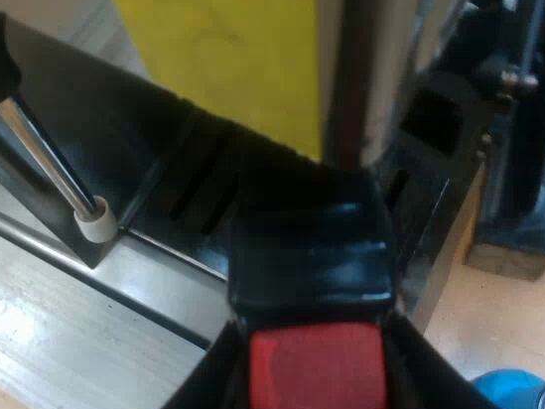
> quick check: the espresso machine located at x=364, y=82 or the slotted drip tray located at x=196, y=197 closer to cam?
the espresso machine
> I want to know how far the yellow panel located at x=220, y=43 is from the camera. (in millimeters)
57 mm
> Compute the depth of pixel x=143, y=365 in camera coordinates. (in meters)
0.243 m
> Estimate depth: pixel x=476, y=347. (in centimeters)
28.6 cm
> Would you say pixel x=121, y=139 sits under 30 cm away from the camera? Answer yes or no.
yes
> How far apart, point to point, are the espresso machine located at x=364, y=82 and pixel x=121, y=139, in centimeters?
19.1 cm
